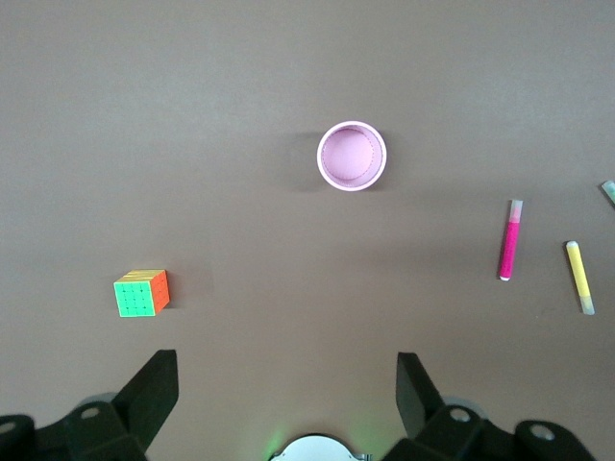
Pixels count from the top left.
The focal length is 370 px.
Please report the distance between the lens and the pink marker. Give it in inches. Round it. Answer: The camera is 23 in from the pink marker.
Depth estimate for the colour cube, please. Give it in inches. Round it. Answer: Depth: 23 in.
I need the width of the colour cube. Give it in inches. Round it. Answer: My estimate is 3 in.
